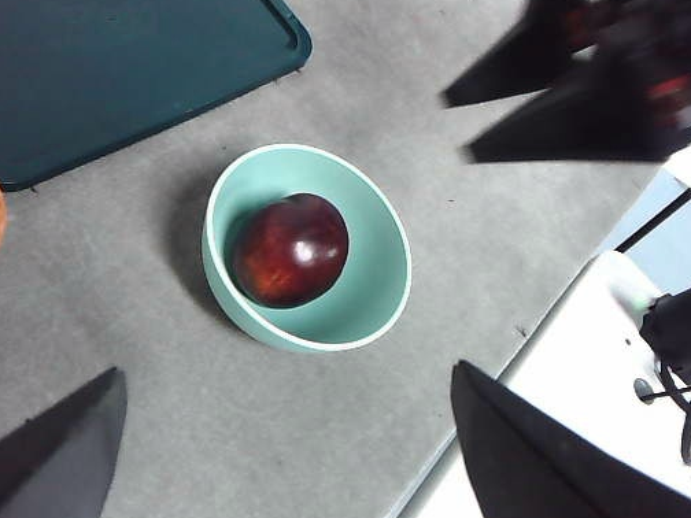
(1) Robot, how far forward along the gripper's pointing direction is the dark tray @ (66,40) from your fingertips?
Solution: Something like 29.8 centimetres.
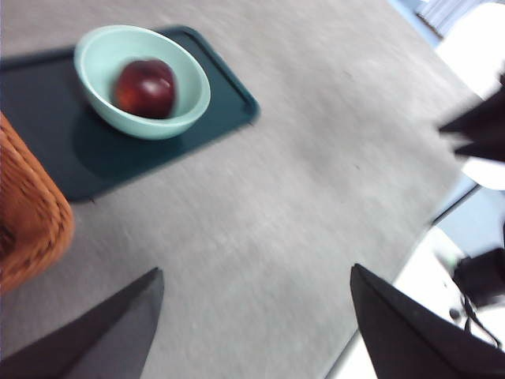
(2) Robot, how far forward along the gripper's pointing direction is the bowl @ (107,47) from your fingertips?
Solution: Something like 27.7 centimetres.
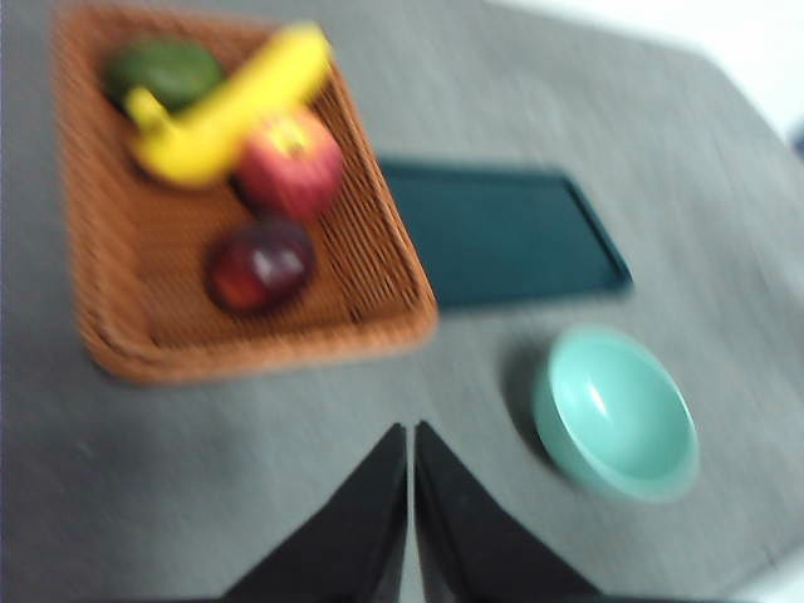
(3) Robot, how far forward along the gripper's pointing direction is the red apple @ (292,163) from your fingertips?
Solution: Something like 26.9 centimetres.
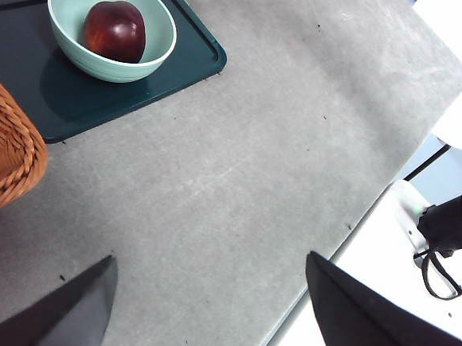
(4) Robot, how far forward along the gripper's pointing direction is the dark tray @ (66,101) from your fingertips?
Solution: Something like 24.9 centimetres.
